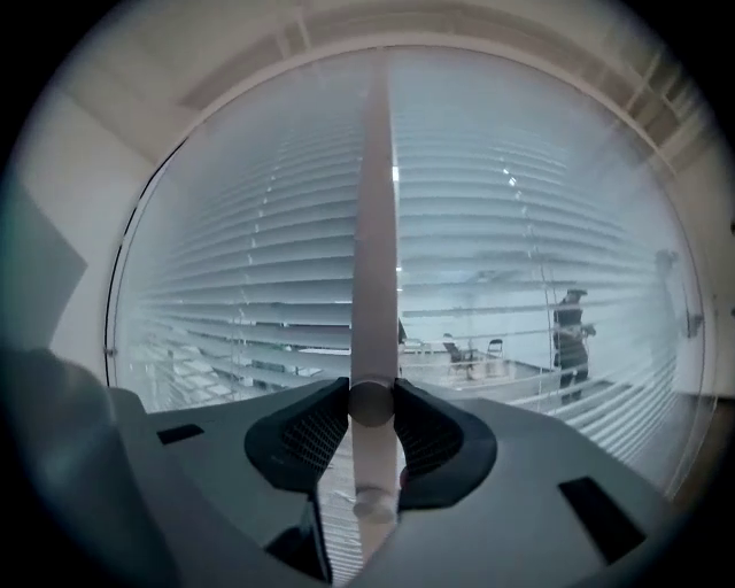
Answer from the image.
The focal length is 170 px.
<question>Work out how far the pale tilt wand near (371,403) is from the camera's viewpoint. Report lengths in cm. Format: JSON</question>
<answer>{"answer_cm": 10.2}</answer>
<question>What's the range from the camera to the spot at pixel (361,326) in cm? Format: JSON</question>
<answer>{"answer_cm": 11.8}</answer>
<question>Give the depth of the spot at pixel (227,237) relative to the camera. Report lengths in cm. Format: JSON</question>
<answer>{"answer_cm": 19.8}</answer>
